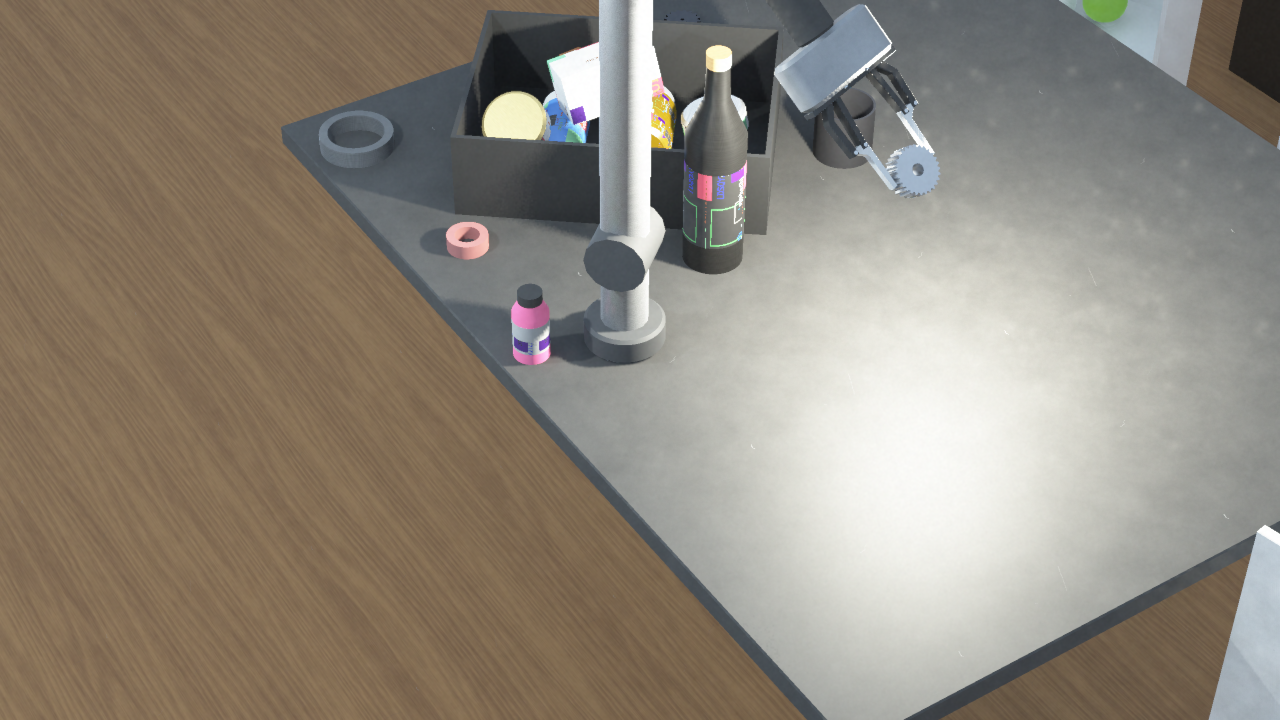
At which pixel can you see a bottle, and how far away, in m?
(715, 174), 2.707 m

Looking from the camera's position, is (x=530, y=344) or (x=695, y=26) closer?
(x=530, y=344)

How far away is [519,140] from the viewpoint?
281.6cm

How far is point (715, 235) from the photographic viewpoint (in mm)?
2767

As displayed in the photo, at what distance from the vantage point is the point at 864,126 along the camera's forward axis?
9.653 ft

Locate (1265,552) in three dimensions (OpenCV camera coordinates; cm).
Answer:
(64.0, 19.7, 231.1)

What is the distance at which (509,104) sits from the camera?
2881 mm

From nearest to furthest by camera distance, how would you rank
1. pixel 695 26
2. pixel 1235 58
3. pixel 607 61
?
pixel 607 61, pixel 695 26, pixel 1235 58

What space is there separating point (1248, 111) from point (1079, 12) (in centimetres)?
68.0

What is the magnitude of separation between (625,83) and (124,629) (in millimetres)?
1614

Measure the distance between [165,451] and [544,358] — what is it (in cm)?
146.5

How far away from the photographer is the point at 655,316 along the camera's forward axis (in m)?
2.69

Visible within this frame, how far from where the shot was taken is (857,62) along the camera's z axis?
2.40 metres

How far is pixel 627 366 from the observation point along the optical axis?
8.771ft

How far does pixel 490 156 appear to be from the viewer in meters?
2.83

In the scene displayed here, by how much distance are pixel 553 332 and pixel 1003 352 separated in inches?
21.23

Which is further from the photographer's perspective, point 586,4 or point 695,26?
point 586,4

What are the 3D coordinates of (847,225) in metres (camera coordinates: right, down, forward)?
(0.265, -0.172, 2.884)
